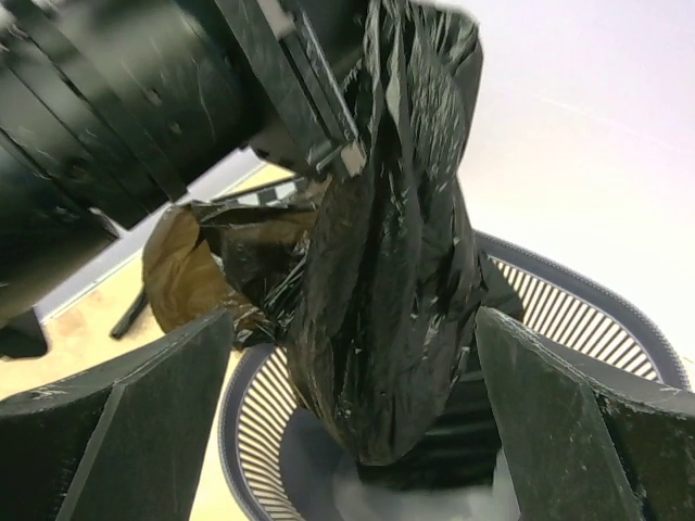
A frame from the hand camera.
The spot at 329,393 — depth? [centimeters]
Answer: Approx. 20.8 cm.
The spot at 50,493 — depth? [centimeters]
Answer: Approx. 6.4 cm.
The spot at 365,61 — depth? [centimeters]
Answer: Approx. 15.1 cm.
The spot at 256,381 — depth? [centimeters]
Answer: Approx. 29.1 cm.
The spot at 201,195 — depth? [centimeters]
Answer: Approx. 84.0 cm.
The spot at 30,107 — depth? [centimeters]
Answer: Approx. 9.9 cm.
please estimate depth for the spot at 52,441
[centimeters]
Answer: Approx. 6.2 cm.
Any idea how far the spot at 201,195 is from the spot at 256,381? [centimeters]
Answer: Approx. 63.7 cm.
